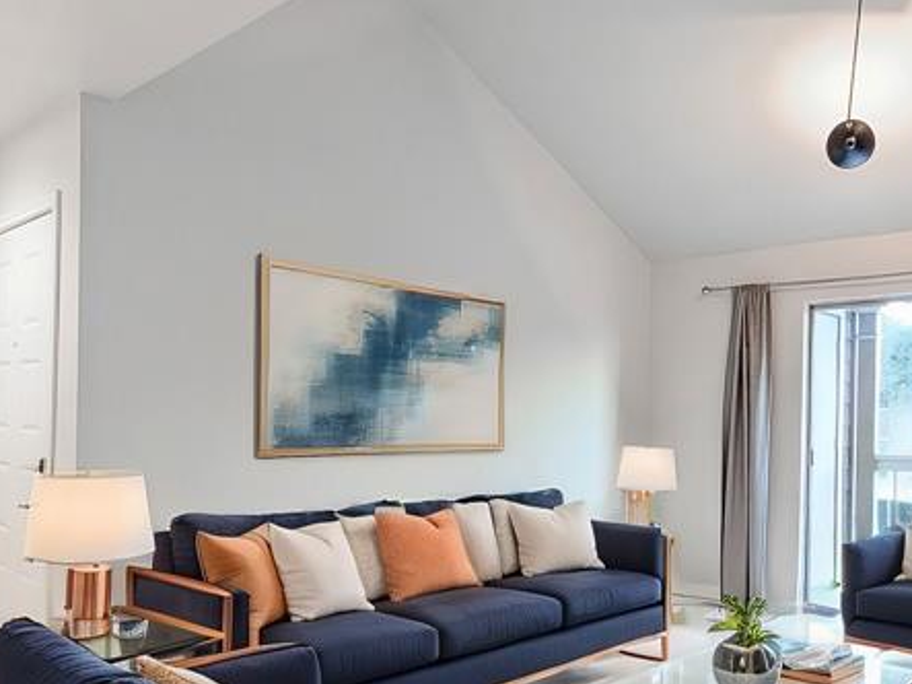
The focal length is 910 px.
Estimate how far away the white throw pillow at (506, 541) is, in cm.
459.8
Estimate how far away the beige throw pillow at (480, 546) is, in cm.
441.8
